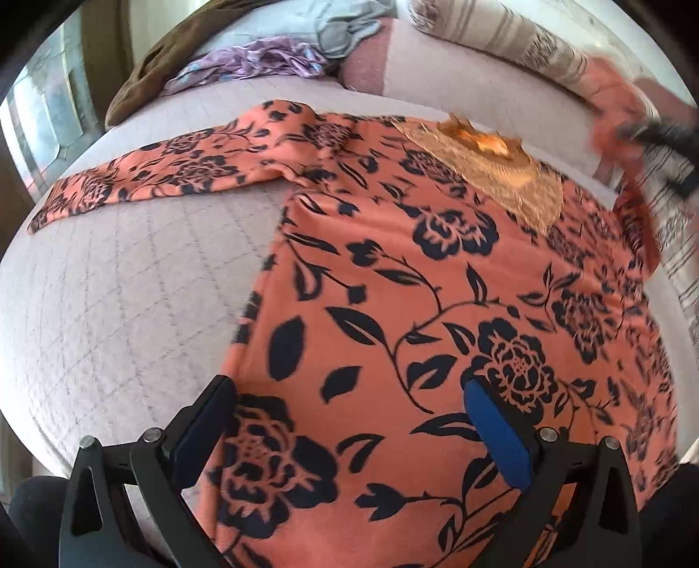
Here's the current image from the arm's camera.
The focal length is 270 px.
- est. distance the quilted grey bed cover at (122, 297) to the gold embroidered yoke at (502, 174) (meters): 0.442
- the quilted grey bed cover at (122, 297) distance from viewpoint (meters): 0.147
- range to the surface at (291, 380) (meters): 0.129
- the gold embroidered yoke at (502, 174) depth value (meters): 0.297
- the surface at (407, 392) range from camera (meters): 0.134
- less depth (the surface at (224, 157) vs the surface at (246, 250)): surface at (246, 250)
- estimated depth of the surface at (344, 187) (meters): 0.222
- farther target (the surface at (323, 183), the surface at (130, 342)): surface at (323, 183)
